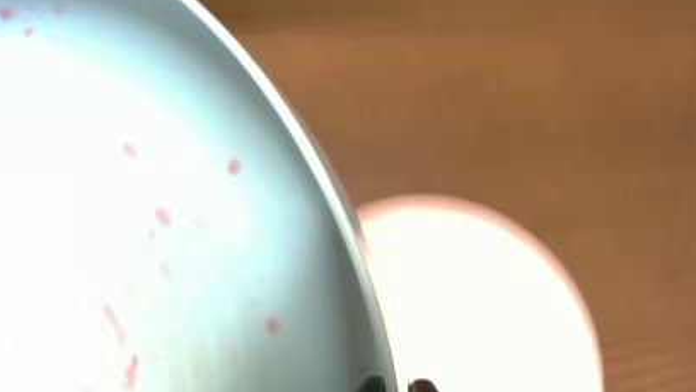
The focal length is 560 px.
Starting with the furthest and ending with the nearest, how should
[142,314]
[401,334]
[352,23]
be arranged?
[352,23] → [401,334] → [142,314]

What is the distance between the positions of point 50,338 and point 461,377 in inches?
9.21

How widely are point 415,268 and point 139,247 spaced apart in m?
0.227

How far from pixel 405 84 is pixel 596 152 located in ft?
0.492

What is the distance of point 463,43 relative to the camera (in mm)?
422

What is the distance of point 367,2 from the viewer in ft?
1.352

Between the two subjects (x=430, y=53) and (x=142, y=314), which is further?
(x=430, y=53)

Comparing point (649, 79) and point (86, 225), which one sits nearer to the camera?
point (86, 225)

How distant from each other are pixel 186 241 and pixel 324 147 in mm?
257

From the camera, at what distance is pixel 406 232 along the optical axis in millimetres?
327

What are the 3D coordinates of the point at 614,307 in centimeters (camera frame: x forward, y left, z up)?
(34.6, -17.4, -7.3)

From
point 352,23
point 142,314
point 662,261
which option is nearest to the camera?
point 142,314

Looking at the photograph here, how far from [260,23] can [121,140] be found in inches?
11.86

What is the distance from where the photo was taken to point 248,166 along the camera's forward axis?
0.107m

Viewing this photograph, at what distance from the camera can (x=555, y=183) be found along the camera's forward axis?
1.245 ft

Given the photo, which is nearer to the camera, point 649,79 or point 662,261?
point 662,261

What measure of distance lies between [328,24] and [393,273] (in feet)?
0.628

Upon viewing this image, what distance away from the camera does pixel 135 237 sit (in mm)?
122

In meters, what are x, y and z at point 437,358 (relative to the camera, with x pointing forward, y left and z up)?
(0.314, -0.052, -0.094)

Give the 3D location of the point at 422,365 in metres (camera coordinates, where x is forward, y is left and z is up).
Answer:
(0.313, -0.043, -0.097)

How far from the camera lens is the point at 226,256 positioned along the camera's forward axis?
112 millimetres

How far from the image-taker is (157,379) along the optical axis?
0.125 m

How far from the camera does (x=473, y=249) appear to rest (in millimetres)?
335
